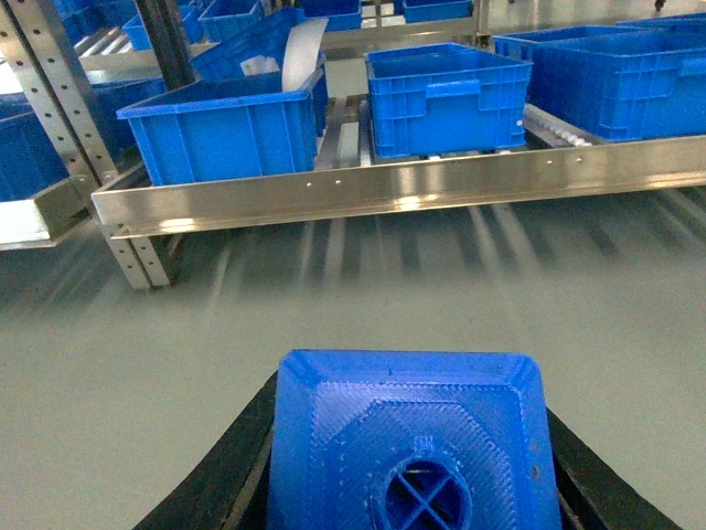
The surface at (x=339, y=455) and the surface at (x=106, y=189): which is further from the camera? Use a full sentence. For the surface at (x=339, y=455) versus the surface at (x=106, y=189), the deeper object is the surface at (x=106, y=189).
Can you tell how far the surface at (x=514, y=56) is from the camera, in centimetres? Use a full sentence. The image puts the surface at (x=514, y=56) at a depth of 139 centimetres.
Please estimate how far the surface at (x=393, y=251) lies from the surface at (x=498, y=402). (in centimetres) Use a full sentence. The estimated distance from the surface at (x=498, y=402) to the surface at (x=393, y=251) is 122 centimetres.
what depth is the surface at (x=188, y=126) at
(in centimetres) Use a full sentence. The image puts the surface at (x=188, y=126) at a depth of 84 centimetres.
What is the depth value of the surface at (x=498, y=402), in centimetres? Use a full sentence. As far as I can tell, the surface at (x=498, y=402) is 7 centimetres from the camera.
